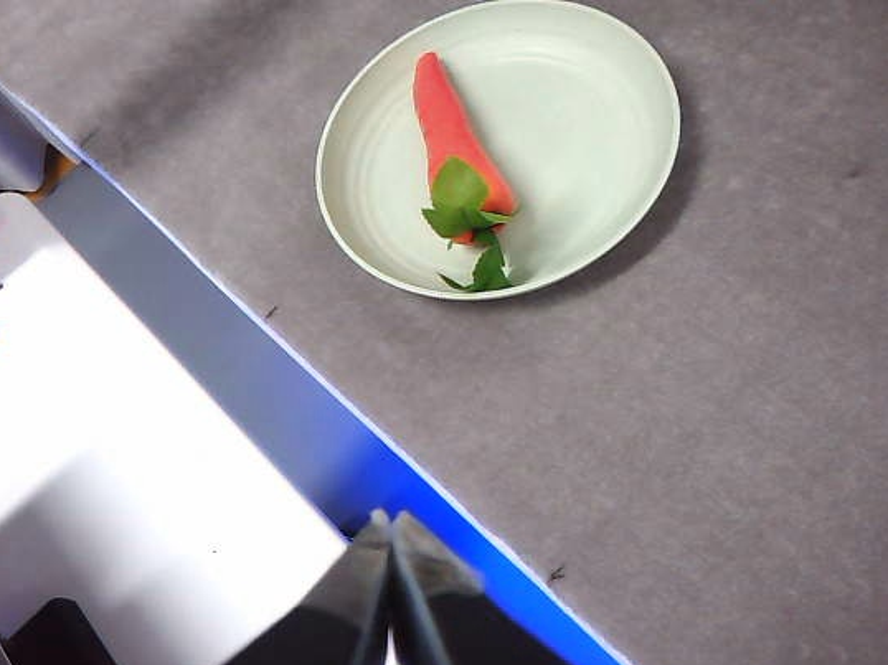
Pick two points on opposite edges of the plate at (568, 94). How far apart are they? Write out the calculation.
Physical size: about 19.8 cm
Opposite edges: (331, 232), (664, 65)
Apparent size = sqrt((664 - 331)^2 + (232 - 65)^2) = 373 px
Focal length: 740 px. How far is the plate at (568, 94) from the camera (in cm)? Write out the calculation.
Distance from the camera = focal length * physical size / apparent size = 740 * 19.8 / 373 = 39.3 cm
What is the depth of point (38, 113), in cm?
55.8
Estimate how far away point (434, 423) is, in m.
0.385
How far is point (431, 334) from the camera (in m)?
0.405
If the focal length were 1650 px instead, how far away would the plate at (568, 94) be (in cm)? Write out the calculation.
Distance from the camera = focal length * physical size / apparent size = 1650 * 19.8 / 373 = 87.6 cm
